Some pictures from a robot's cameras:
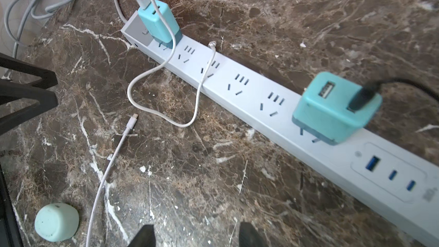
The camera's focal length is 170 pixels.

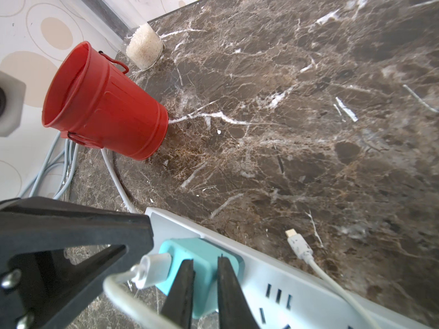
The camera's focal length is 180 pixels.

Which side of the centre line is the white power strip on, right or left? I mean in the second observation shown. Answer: Right.
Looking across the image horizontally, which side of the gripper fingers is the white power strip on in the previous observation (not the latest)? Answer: Right.
